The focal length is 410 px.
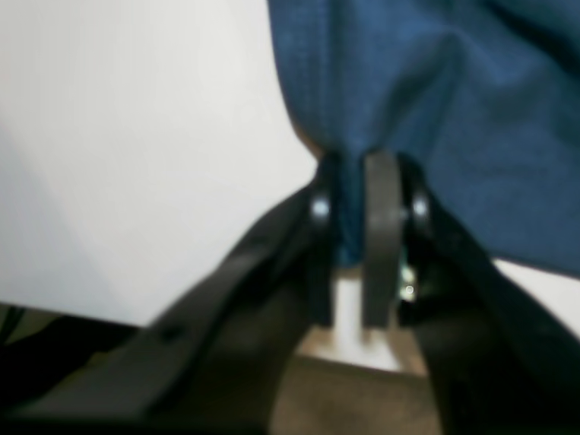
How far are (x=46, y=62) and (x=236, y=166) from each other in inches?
2.43

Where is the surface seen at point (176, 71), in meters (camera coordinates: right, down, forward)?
(-0.030, -0.040, 0.119)

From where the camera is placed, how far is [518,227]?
0.345 ft

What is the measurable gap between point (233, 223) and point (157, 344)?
6.3 cm

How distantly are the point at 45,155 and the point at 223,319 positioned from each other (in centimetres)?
9.8

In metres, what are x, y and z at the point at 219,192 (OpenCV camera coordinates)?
(-0.019, -0.007, 0.123)

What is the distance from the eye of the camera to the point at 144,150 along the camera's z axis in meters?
0.13

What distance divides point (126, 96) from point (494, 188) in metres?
0.10

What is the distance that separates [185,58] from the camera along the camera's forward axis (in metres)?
0.12

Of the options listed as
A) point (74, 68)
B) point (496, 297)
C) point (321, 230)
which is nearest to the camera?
point (496, 297)

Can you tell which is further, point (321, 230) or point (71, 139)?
point (71, 139)

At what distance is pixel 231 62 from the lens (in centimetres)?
11.4

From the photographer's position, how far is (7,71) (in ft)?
0.43

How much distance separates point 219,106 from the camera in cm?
11.8

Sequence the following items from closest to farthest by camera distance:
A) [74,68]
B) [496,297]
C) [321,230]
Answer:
[496,297] < [321,230] < [74,68]

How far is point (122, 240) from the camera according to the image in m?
0.13

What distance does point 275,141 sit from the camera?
0.12m

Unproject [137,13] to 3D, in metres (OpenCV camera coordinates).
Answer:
(-0.040, -0.055, 0.118)

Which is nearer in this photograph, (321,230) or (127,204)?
(321,230)

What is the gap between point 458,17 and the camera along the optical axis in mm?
101

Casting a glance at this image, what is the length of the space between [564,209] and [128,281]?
0.13 metres

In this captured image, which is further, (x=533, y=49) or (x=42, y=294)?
(x=42, y=294)
